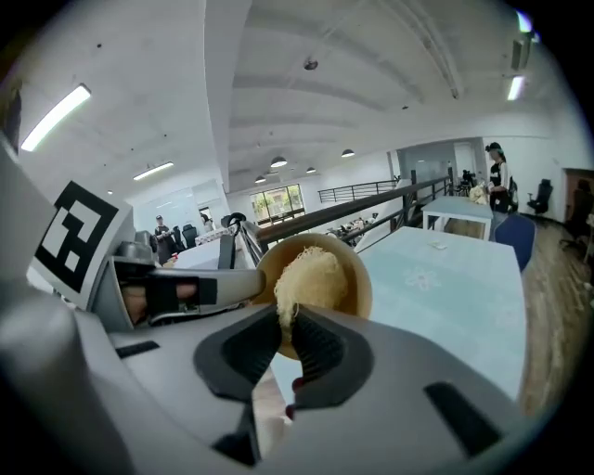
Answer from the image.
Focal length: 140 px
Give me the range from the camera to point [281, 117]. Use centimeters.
331.0

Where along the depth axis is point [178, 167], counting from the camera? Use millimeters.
3476

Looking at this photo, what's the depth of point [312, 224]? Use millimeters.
767

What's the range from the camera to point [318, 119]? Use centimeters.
372.6

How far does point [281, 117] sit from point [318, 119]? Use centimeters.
130.5

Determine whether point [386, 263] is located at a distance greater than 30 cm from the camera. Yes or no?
Yes.

